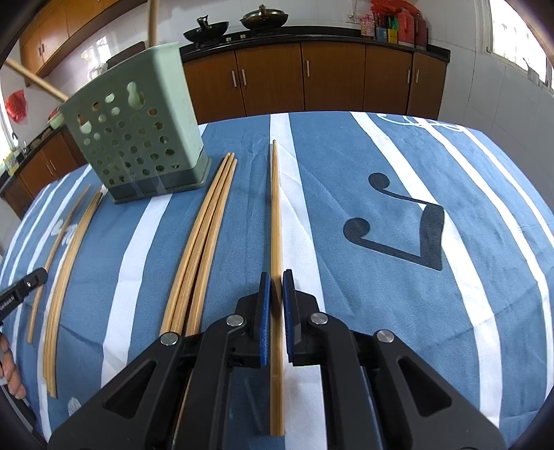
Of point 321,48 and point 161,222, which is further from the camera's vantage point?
point 321,48

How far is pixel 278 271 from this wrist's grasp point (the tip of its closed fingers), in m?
0.008

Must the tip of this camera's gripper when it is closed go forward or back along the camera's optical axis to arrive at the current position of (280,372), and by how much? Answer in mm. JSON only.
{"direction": "back", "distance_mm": 34}

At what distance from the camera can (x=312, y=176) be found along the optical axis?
0.647ft

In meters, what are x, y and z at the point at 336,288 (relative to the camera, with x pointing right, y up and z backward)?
(0.037, -0.039, -0.124)

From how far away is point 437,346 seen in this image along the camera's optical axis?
0.09m

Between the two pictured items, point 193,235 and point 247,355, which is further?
point 193,235

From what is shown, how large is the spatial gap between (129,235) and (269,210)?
138 millimetres

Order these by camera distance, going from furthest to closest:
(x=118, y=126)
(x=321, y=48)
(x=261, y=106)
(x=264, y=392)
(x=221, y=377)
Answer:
(x=261, y=106) > (x=321, y=48) > (x=118, y=126) > (x=264, y=392) > (x=221, y=377)

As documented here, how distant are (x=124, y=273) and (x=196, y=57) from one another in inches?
50.65

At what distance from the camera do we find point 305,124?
0.909 ft

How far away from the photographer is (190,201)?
0.625 feet

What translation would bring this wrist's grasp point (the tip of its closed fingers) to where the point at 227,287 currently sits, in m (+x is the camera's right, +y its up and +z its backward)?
(-0.033, -0.004, -0.002)

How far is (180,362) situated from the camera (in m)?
0.06

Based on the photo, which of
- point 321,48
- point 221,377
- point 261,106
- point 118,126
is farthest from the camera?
point 261,106

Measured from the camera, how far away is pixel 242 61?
37.34 inches

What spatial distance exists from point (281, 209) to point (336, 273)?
0.07 m

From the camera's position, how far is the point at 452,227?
5.56 inches

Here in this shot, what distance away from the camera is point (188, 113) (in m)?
0.17

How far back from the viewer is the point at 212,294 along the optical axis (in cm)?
12.9

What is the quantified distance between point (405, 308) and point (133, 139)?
251 millimetres

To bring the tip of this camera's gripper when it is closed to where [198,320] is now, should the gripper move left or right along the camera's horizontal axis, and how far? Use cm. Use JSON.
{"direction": "left", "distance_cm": 4.9}

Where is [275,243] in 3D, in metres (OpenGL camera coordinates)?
(-0.001, -0.013, -0.147)

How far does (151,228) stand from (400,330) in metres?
0.21

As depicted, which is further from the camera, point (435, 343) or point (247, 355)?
point (435, 343)

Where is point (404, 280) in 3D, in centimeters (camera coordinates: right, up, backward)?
(8.4, -3.7, -12.0)

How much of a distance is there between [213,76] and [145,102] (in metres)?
1.19
